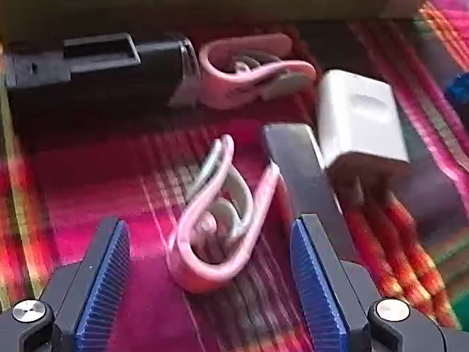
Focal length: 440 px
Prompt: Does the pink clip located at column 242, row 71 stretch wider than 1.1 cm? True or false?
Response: true

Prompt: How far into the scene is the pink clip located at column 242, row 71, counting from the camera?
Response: Roughly 0.162 m.

